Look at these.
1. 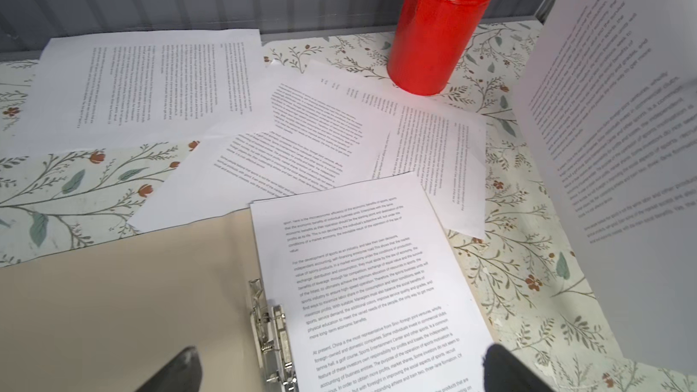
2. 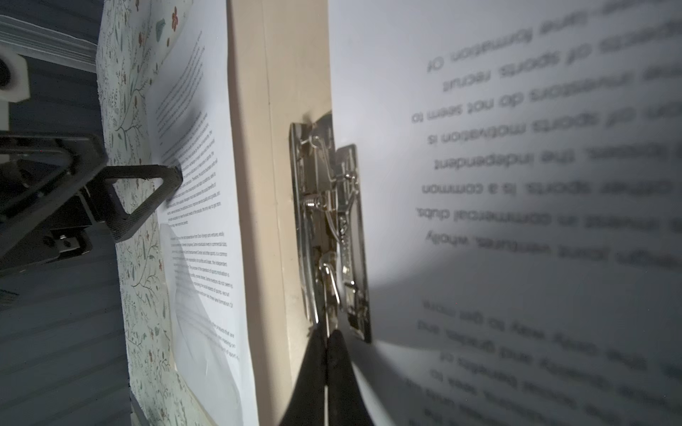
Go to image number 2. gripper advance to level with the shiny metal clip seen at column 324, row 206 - 0.026 metres
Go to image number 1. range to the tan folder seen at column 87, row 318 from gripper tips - 0.287 metres
